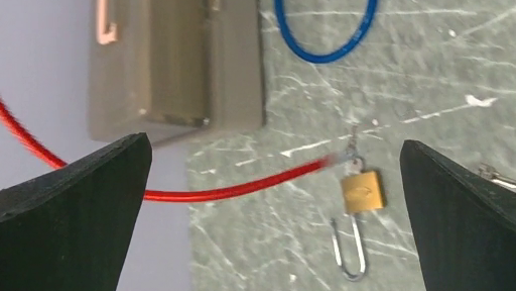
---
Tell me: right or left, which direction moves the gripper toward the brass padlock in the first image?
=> Right.
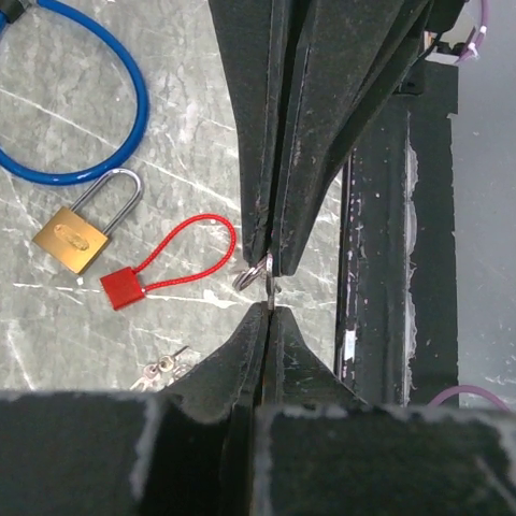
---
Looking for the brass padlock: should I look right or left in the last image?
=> Left.
